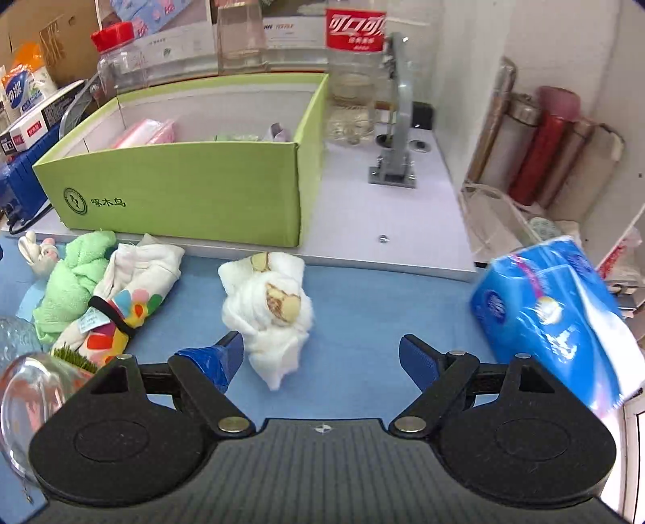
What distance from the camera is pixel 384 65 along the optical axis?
248mm

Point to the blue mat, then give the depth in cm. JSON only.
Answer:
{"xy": [355, 306], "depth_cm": 21.1}

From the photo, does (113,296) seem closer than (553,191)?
Yes

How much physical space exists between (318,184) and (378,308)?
12.7 centimetres

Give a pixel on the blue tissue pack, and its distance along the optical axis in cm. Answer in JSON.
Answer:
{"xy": [556, 315], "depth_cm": 14.3}

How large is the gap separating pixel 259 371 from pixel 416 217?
18.5 centimetres

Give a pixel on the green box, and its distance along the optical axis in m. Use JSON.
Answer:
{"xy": [181, 193], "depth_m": 0.192}

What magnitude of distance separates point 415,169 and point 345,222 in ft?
0.38

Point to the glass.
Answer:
[24, 387]

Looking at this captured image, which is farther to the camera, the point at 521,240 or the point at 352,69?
the point at 521,240

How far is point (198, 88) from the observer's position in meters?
0.27

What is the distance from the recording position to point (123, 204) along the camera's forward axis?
20.7 cm

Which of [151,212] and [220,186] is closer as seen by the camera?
[220,186]

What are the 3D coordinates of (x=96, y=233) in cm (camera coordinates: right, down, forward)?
(-20.4, -2.7, 21.0)

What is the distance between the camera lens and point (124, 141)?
0.859 ft

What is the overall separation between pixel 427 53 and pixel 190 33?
34.7 cm

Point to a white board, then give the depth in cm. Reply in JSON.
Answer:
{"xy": [383, 210], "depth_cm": 25.8}

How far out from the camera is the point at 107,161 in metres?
0.17

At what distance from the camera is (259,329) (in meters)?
0.15

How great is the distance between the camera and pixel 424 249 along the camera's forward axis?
232mm

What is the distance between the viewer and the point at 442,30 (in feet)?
0.93

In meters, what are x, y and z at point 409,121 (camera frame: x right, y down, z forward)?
(0.071, -0.118, 0.223)
